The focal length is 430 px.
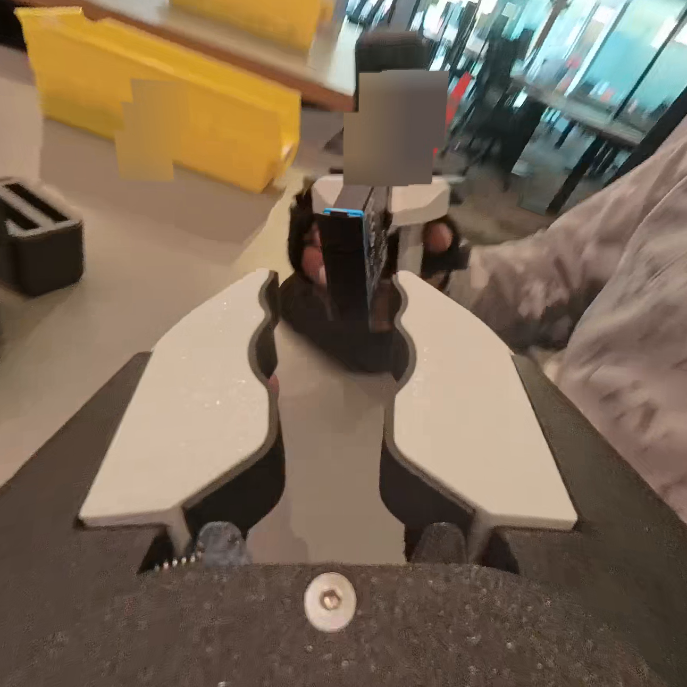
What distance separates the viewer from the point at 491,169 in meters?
3.81

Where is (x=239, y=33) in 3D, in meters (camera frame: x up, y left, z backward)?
(0.567, 0.191, -0.724)

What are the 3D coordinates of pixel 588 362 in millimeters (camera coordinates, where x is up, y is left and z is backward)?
(-11, -179, -320)

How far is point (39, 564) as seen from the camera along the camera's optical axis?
57 millimetres

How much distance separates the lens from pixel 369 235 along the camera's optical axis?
0.14m

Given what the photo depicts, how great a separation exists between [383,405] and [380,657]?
27.8cm

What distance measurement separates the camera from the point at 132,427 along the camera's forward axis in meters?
0.07

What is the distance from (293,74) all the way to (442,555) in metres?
0.73

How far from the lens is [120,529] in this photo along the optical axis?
0.06 meters

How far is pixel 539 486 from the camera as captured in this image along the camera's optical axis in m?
0.07

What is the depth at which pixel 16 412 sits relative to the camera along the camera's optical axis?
0.755 ft

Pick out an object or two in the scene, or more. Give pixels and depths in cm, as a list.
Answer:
- yellow bin (225, 127): 45.1 cm
- black battery (343, 266): 14.6 cm
- grey sleeve (655, 293): 28.1 cm

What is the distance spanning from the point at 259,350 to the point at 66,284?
0.28 metres

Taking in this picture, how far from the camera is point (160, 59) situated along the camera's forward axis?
0.50 metres
